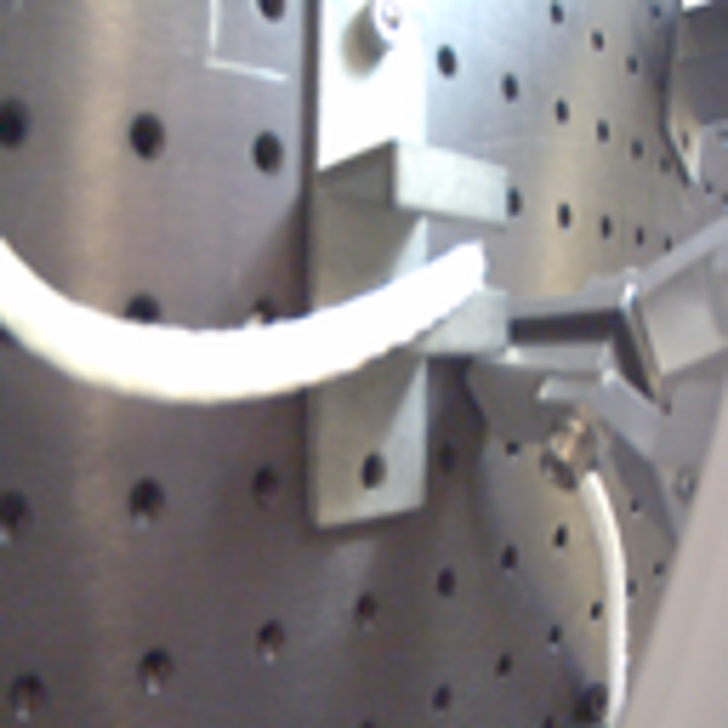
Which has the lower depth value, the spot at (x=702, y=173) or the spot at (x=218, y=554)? the spot at (x=218, y=554)
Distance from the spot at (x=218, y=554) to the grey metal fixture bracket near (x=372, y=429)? about 3.7 cm
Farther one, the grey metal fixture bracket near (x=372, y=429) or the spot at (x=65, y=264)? the grey metal fixture bracket near (x=372, y=429)
